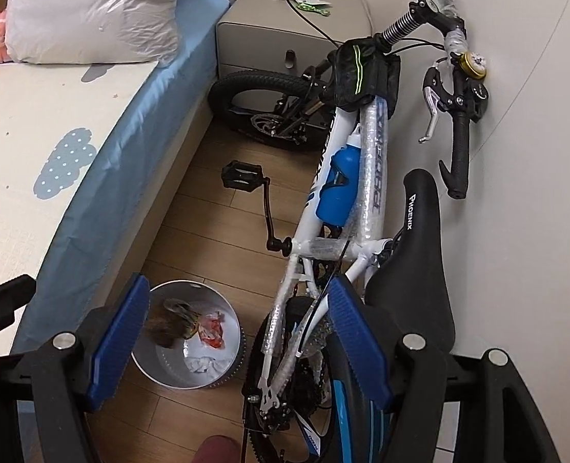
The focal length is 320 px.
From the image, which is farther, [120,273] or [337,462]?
[120,273]

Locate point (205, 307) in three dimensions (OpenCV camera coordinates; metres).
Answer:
(-0.200, 0.200, 0.787)

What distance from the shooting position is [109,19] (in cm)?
45.3

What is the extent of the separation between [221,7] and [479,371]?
3.303 feet

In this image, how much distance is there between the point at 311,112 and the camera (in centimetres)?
69.9

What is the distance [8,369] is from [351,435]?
1.330 ft

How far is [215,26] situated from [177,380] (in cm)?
93.8

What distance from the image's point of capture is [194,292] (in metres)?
0.664

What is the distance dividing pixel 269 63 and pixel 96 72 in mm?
473

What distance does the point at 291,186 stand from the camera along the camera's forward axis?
1.039m

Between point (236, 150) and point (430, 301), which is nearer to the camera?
point (430, 301)

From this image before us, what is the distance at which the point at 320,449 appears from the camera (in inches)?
17.85

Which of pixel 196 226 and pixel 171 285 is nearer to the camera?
pixel 171 285

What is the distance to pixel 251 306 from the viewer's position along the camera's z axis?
0.862 metres

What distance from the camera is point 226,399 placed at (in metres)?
0.744

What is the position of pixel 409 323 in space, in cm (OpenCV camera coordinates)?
(13.9, 10.2, 31.9)

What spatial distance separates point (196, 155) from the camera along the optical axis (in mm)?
1049
